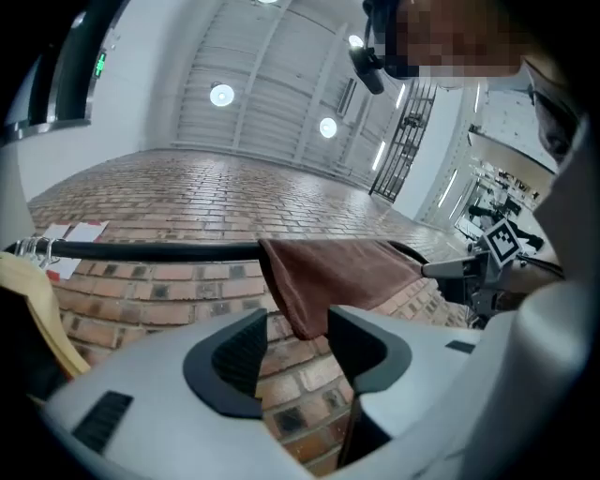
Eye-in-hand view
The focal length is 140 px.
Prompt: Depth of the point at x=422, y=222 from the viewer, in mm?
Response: About 3106 mm.

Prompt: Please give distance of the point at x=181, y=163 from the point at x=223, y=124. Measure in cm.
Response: About 270.1 cm.

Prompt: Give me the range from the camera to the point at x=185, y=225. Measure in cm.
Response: About 45.9 cm.

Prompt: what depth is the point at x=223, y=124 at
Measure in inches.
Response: About 111.4 in.

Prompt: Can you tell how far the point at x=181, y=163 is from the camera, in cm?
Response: About 123.4 cm.

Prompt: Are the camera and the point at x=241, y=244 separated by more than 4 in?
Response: Yes.

